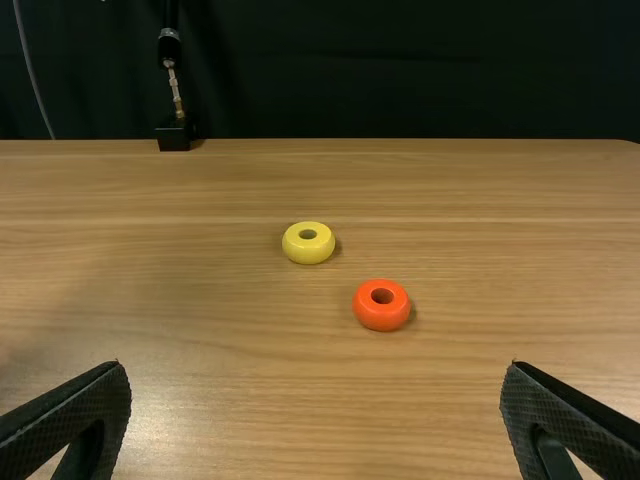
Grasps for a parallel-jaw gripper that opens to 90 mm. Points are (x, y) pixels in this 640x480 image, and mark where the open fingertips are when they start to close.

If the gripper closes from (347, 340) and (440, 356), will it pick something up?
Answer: No

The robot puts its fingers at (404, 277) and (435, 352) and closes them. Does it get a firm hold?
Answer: No

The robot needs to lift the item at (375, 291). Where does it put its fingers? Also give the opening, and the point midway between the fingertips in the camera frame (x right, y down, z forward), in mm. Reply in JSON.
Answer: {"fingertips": [[339, 305], [422, 318]], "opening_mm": 63, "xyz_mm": [52, 54, 301]}

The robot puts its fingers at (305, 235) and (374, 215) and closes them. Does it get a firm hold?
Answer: No

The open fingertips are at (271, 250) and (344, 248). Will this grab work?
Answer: Yes

